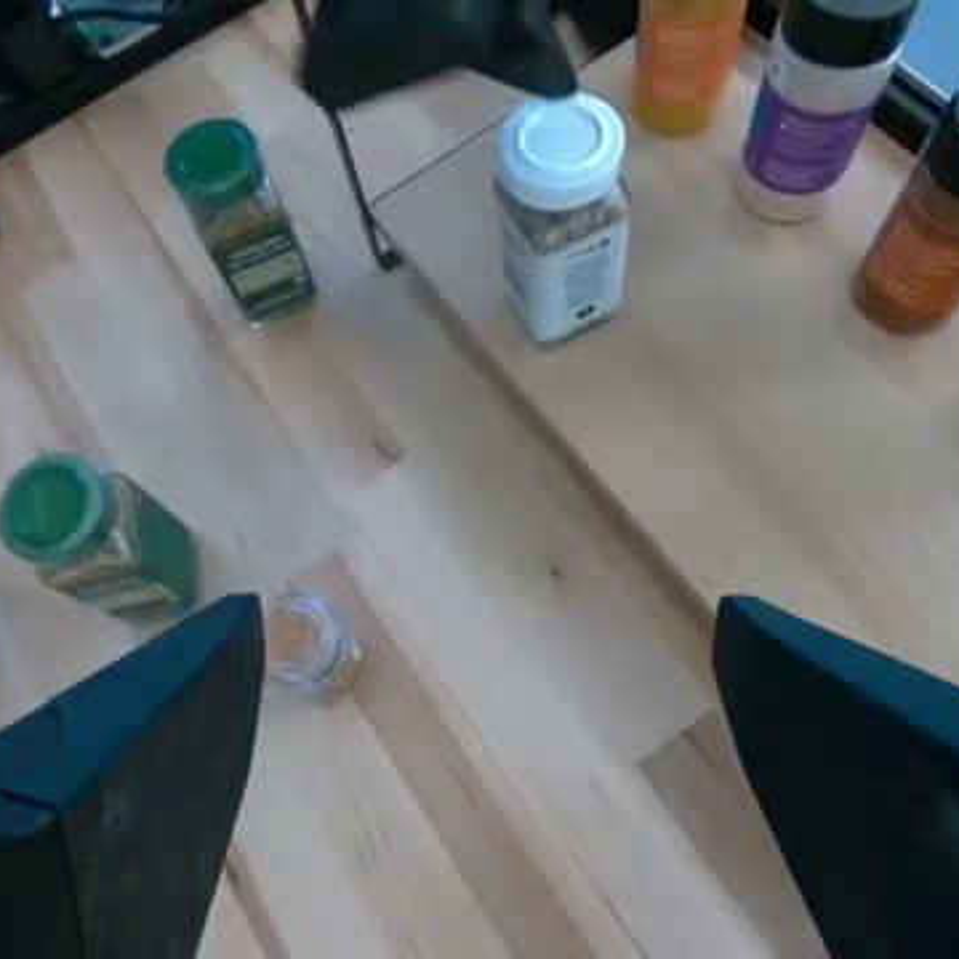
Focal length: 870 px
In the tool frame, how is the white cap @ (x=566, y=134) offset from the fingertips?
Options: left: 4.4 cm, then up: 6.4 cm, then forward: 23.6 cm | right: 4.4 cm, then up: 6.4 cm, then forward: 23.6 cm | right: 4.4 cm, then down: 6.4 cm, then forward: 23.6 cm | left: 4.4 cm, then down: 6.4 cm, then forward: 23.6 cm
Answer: right: 4.4 cm, then up: 6.4 cm, then forward: 23.6 cm
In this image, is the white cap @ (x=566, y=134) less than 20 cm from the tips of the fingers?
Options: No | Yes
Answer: No
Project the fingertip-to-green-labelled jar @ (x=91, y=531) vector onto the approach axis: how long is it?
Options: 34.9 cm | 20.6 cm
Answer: 20.6 cm
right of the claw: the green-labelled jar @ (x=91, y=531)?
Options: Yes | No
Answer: No
